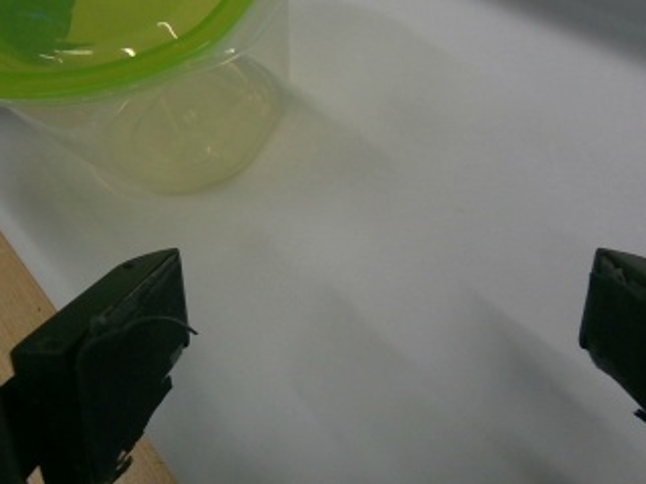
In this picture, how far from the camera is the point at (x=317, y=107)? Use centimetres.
17.0 cm
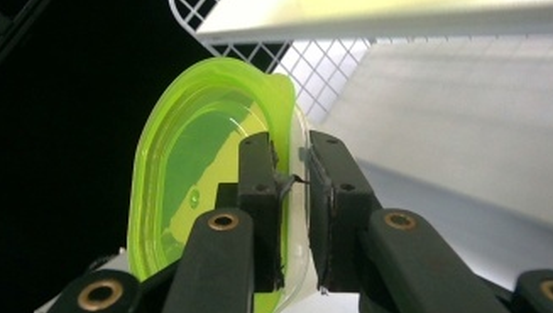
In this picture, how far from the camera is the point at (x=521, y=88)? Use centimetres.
30.6 cm
